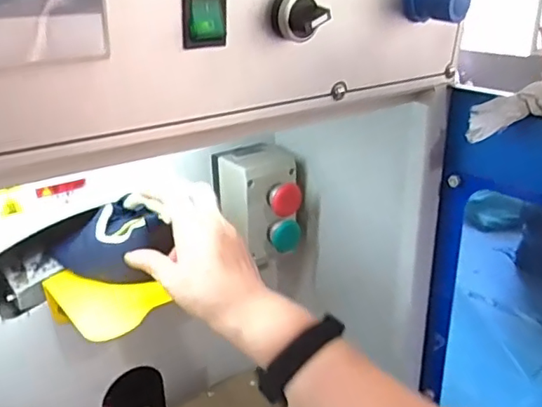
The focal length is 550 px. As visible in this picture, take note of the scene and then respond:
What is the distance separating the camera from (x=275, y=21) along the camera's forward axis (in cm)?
32.4

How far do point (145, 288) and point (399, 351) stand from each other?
26.6 centimetres

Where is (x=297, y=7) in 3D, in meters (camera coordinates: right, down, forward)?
(0.015, -0.112, 0.315)

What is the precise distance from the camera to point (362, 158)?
0.56 metres

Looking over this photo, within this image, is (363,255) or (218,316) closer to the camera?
(218,316)

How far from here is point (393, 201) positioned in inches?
20.90

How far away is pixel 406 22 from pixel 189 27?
0.19 metres

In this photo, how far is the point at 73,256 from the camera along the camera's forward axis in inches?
21.77

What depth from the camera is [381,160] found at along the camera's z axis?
53.4 cm

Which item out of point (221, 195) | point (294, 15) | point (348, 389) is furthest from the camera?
point (221, 195)

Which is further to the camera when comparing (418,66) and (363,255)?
(363,255)

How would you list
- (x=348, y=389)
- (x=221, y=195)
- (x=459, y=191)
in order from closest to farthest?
(x=348, y=389) < (x=459, y=191) < (x=221, y=195)

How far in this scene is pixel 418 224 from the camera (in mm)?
515

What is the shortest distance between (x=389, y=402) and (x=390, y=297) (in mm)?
199

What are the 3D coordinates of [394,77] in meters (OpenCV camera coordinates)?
(0.093, -0.095, 0.414)

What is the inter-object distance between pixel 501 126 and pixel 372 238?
0.18 m

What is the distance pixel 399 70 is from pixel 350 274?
25.6 cm

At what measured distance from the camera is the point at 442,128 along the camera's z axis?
48.8 cm

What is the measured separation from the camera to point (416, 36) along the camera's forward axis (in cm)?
41.5

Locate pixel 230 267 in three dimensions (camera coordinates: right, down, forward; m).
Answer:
(-0.033, 0.052, 0.451)

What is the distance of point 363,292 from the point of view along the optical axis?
0.59m

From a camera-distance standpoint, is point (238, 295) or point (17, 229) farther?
point (17, 229)

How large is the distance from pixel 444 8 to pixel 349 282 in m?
0.32
